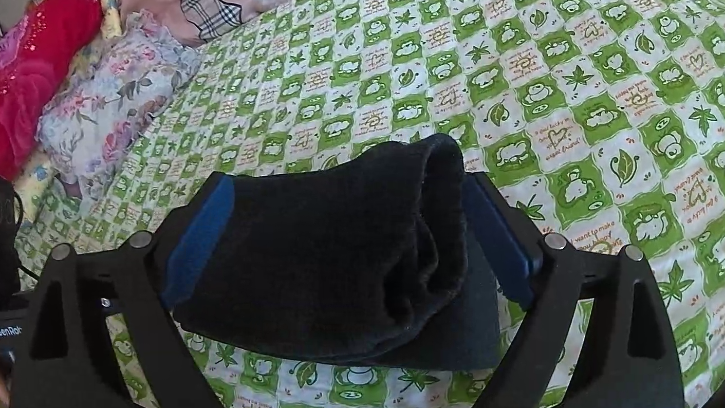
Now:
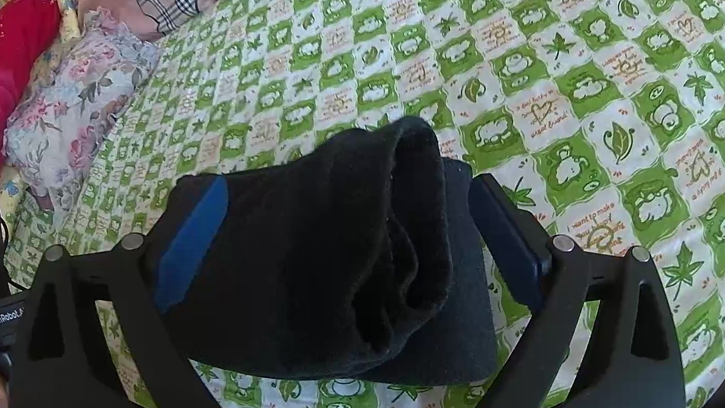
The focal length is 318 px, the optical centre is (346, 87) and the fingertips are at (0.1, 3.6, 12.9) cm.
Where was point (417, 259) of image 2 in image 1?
[438, 254]
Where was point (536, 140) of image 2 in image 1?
[550, 162]
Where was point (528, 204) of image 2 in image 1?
[538, 219]
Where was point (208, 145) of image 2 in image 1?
[248, 150]
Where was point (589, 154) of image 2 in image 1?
[596, 177]
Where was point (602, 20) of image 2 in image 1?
[619, 54]
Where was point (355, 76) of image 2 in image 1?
[391, 96]
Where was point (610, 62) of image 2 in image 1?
[623, 95]
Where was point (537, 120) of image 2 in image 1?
[552, 145]
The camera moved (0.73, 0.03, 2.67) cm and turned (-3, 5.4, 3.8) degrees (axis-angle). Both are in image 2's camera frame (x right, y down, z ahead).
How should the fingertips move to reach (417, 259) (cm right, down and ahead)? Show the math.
In image 1: (438, 254)
Lens distortion: too large to triangulate
Depth ~ 12.4 cm
Right of the camera ~ 3.2 cm
Down from the camera ~ 7.6 cm
Offset = (right, down, depth) - fingertips = (3.2, 7.6, 12.4) - (0.1, 3.6, 12.9) = (3.1, 4.0, -0.5) cm
Between the fingers? no
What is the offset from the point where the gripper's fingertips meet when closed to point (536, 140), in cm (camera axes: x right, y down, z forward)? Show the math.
In image 1: (550, 162)
Lens distortion: too large to triangulate
Depth ~ 17.3 cm
Right of the camera ~ 12.0 cm
Down from the camera ~ 3.3 cm
Offset = (right, down, depth) - fingertips = (12.0, 3.3, 17.3) - (0.1, 3.6, 12.9) = (11.9, -0.3, 4.4) cm
Between the fingers? no
